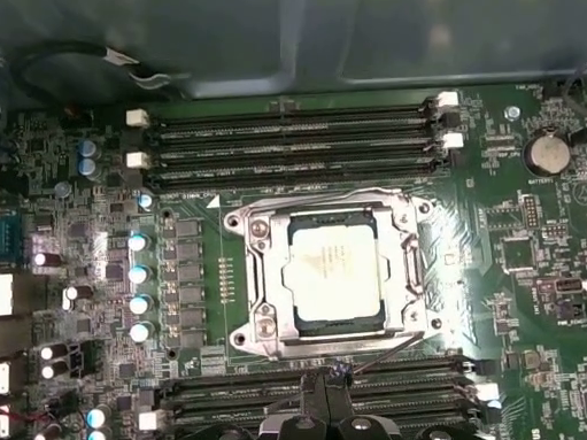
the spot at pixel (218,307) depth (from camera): 8.6 in
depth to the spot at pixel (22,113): 9.0 in
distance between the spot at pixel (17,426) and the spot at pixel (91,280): 2.7 in
